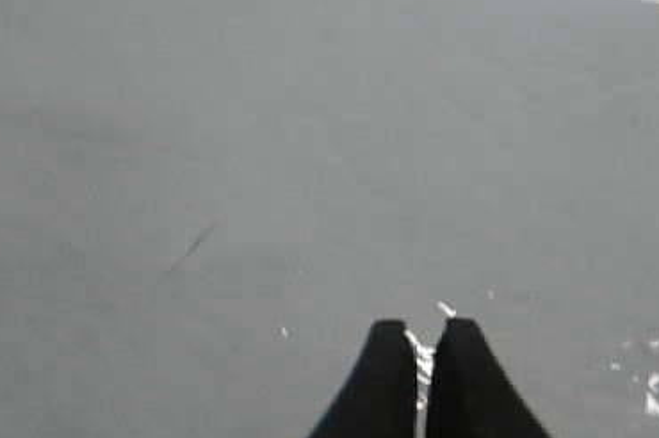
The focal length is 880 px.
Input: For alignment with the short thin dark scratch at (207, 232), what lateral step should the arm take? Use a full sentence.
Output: To line the gripper up with the short thin dark scratch at (207, 232), it needs to move 5 cm to the left.
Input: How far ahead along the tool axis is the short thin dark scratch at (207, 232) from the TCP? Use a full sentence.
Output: The short thin dark scratch at (207, 232) lies ahead of the gripper tips, along the gripper axis, by 10 cm.
